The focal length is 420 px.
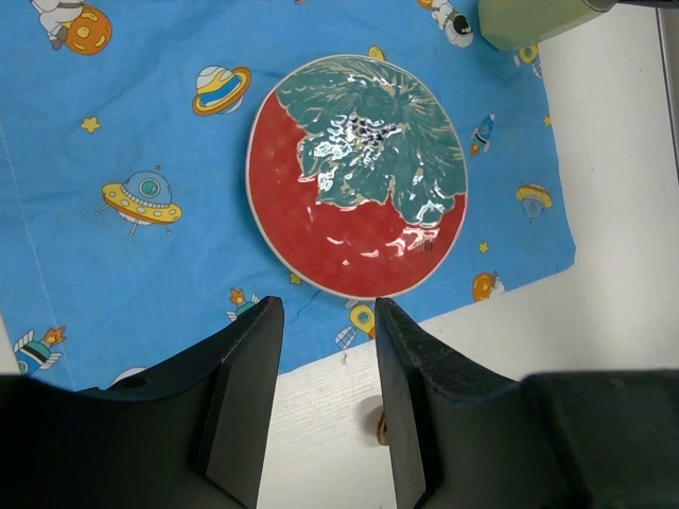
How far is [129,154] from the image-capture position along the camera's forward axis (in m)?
0.308

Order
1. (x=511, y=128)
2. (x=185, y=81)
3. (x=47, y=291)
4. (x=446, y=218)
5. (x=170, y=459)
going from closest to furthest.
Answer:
(x=170, y=459)
(x=47, y=291)
(x=185, y=81)
(x=446, y=218)
(x=511, y=128)

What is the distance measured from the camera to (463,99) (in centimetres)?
43.3

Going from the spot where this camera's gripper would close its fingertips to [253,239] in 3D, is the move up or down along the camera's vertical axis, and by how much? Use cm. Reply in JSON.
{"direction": "up", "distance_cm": 3.4}

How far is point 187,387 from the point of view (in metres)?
0.070

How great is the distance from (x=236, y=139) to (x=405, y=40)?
0.201 meters

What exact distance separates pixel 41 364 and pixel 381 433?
0.914 ft

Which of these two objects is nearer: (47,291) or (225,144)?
(47,291)

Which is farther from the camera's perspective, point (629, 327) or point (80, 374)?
point (629, 327)

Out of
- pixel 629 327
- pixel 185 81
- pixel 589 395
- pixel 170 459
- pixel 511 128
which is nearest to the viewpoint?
pixel 589 395

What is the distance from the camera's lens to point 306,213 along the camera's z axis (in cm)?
35.4

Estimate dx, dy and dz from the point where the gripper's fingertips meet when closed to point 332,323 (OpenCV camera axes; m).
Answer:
(-0.003, 0.041, 0.226)

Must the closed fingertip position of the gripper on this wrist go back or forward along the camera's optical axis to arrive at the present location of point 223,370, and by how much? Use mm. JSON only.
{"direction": "back", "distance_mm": 67}

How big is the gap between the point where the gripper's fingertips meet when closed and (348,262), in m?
0.217

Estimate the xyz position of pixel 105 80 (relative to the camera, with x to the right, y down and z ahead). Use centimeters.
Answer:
(-17.5, -13.3, 30.3)

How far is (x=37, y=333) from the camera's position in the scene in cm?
28.6

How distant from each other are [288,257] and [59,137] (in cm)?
18.4

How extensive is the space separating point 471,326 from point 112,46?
1.333ft

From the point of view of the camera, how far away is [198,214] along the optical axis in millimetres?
327

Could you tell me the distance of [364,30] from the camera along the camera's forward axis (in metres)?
0.388

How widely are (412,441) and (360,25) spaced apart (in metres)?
0.401

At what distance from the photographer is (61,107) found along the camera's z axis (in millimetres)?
292

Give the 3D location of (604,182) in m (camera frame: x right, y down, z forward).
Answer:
(0.335, -0.099, 0.525)

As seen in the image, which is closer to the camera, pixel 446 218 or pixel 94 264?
pixel 94 264

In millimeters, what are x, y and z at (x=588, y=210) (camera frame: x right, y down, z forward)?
(306, -62, 512)

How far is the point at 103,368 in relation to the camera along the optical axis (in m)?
0.302

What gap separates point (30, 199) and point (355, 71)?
27.4 cm
